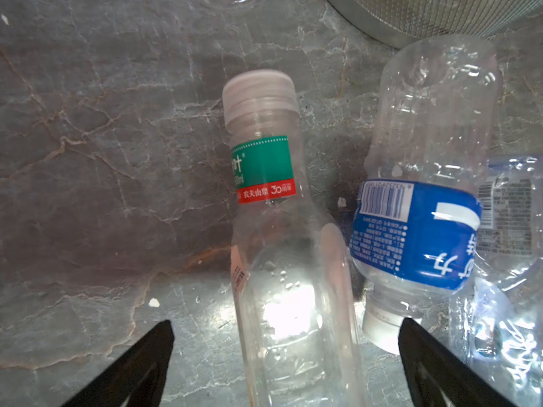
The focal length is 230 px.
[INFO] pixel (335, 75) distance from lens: 6.3in
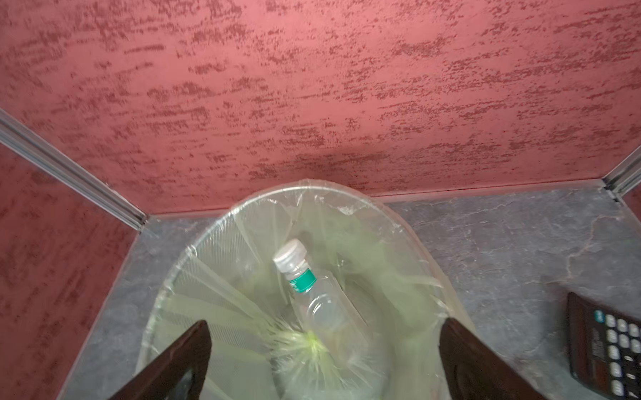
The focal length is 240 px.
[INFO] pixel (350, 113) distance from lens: 16.3in
